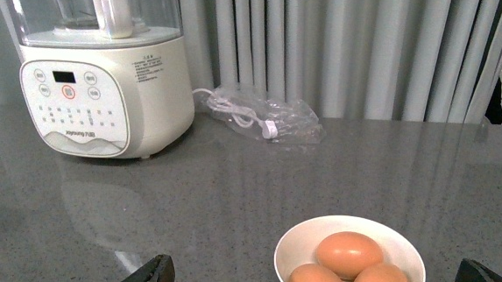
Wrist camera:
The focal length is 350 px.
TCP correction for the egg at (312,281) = right by 1.5 centimeters, down by 12.3 centimeters
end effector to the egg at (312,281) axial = 11.9 centimeters
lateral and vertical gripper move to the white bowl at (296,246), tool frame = right by 0.5 centimeters, down by 13.1 centimeters
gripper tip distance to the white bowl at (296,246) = 21.4 centimeters
